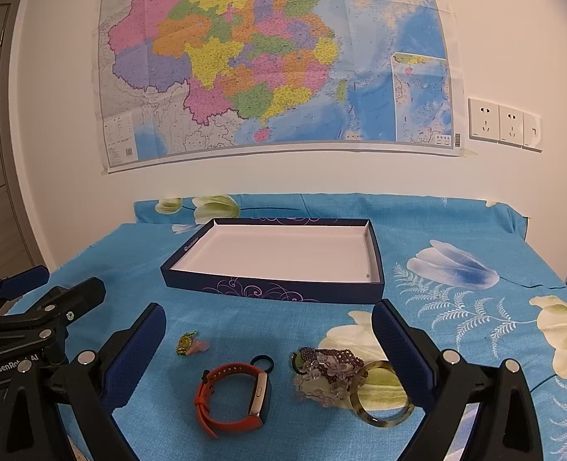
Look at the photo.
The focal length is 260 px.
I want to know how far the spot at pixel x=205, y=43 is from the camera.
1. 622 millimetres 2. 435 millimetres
2
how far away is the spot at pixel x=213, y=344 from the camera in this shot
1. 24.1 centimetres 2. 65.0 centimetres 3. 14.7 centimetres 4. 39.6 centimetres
1
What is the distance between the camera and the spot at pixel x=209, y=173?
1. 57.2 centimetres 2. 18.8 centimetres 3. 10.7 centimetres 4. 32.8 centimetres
1
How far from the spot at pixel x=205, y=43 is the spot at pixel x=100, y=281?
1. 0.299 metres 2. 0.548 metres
2
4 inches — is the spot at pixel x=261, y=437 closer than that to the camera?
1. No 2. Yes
1
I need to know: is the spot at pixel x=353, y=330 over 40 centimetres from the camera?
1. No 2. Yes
1
